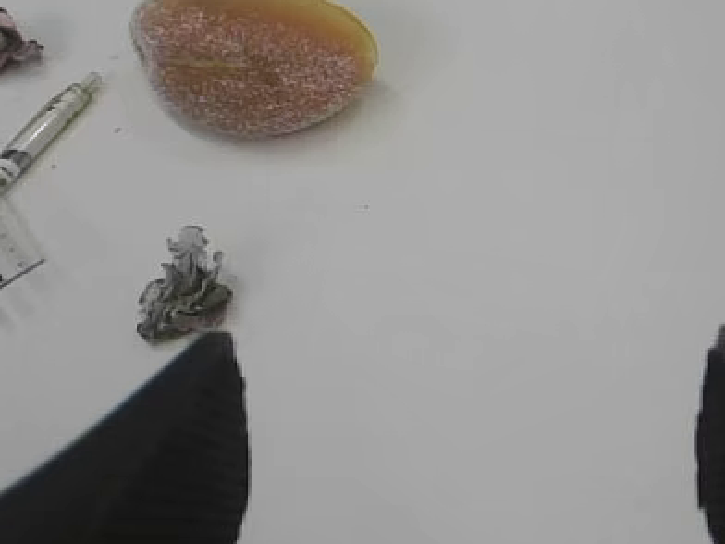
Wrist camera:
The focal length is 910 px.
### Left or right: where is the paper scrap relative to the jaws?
left

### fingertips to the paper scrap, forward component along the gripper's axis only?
~0.210 m

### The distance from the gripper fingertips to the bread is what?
~0.294 m

